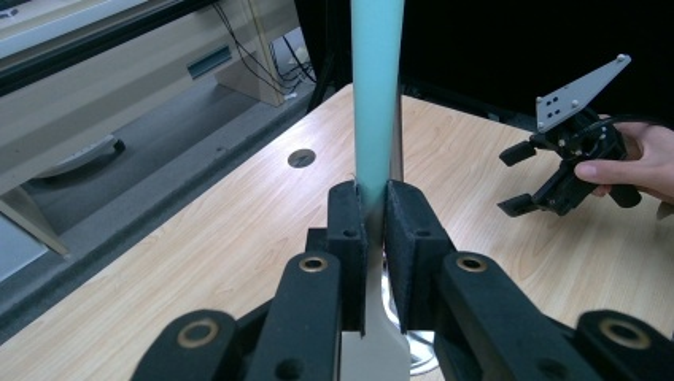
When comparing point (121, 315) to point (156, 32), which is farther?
point (156, 32)

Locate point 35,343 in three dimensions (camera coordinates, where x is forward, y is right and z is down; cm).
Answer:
(42.5, -37.4, 19.0)

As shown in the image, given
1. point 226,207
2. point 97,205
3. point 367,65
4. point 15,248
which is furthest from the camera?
point 97,205

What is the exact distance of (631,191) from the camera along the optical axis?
372mm

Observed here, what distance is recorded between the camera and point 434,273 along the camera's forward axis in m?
0.08

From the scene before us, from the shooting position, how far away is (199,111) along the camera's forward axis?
188.5 centimetres

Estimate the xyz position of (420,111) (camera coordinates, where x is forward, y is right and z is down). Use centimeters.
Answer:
(64.1, 15.4, -14.7)

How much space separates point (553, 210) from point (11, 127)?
1.43 m

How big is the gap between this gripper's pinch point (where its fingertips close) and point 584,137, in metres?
0.32

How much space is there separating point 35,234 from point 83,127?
1.346 ft

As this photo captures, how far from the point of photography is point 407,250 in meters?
0.08

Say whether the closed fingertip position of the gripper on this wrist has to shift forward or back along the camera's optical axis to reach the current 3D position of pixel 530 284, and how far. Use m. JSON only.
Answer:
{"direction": "forward", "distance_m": 0.275}

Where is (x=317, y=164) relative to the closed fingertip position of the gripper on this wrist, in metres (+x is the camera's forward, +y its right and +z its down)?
(0.466, -0.043, -0.052)

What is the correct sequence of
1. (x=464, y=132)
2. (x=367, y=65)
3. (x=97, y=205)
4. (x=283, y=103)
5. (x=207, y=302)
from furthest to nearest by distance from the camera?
1. (x=283, y=103)
2. (x=97, y=205)
3. (x=464, y=132)
4. (x=207, y=302)
5. (x=367, y=65)

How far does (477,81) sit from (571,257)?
990 mm

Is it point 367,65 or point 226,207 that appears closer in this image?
point 367,65

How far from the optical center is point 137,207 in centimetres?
143.2

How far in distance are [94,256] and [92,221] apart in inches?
7.95

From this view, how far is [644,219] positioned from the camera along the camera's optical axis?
0.42 metres

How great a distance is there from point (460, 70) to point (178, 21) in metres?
1.05

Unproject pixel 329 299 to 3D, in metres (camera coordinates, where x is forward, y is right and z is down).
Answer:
(0.060, -0.001, 0.019)

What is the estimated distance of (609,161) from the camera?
0.33 m

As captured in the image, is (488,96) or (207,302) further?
(488,96)

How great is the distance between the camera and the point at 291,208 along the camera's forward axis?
1.707ft

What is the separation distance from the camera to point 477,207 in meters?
0.47

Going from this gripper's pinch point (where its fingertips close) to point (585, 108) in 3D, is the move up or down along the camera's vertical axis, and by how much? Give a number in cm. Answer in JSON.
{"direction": "up", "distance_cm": 9.0}

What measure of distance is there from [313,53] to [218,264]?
138.1 centimetres
